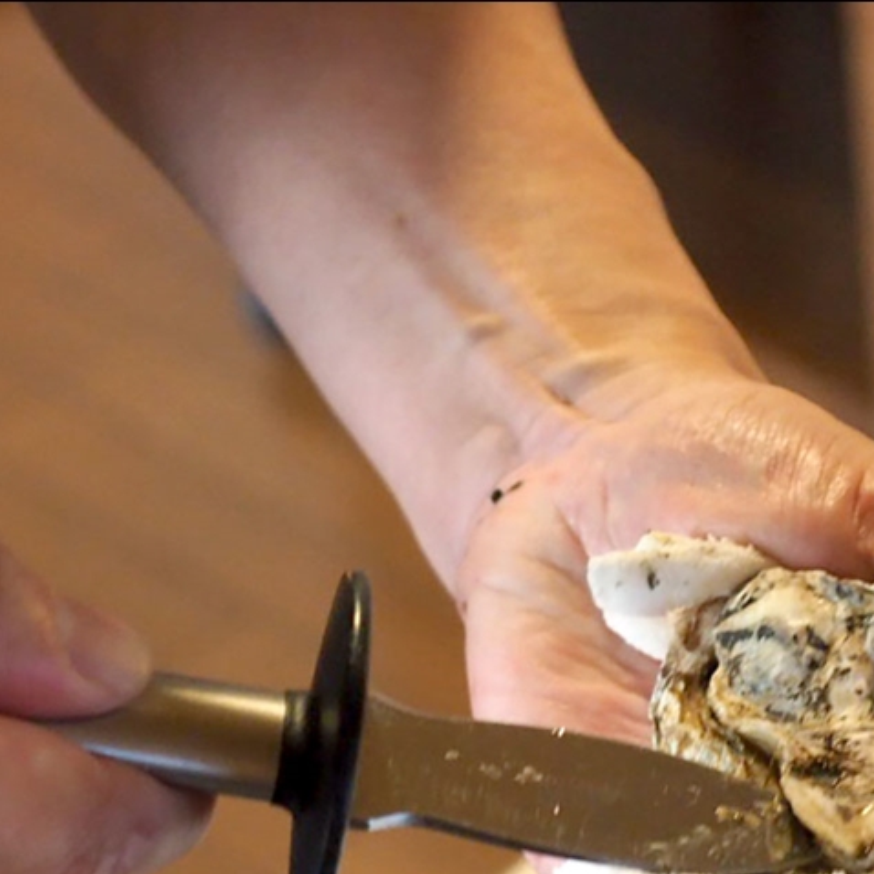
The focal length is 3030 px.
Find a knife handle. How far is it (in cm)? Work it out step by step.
Location: (264, 746)
Edge pixels: (44, 724), (359, 776)
Size in pixels = sqrt((359 - 44)^2 + (776 - 724)^2) = 319 px
Actual size: about 4.3 cm
Distance from the camera = focal length * actual size / size in pixels = 3030 * 4.3 / 319 = 40.8 cm
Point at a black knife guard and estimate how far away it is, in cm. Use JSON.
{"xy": [326, 757], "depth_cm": 40.4}
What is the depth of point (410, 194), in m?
0.56
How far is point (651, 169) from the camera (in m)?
0.53
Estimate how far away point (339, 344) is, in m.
0.57
